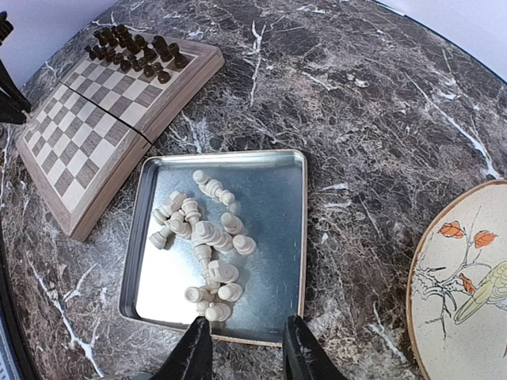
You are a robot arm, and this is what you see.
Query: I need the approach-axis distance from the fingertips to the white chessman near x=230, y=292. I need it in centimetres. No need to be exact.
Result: 8cm
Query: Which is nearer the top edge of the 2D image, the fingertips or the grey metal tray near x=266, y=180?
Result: the grey metal tray near x=266, y=180
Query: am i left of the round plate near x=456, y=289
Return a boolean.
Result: true
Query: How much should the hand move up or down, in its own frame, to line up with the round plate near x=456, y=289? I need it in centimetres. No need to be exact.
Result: down 6cm
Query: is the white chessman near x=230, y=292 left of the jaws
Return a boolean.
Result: true
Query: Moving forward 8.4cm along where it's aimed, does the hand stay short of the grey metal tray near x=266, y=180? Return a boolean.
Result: true
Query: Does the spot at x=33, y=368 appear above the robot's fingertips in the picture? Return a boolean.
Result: false
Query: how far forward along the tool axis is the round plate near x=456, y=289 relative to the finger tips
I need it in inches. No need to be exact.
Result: 2in
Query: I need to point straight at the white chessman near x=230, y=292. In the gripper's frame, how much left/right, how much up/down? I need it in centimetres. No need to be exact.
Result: left 1cm / down 7cm
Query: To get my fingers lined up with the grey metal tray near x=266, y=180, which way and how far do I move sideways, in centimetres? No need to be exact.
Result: right 2cm
